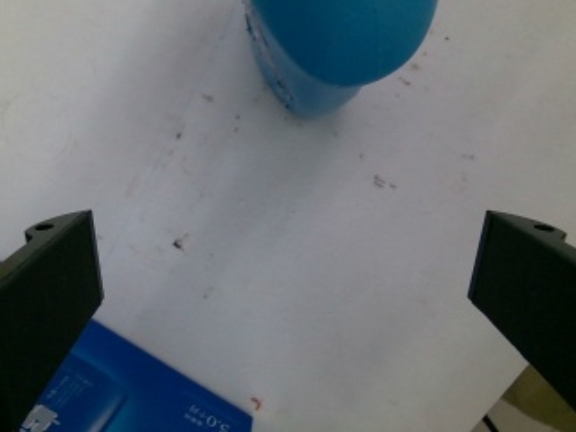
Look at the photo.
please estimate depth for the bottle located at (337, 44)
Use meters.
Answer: 0.104 m
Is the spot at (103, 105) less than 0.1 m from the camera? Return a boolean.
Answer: False
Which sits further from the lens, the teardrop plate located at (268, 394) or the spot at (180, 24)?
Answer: Teardrop plate not visible
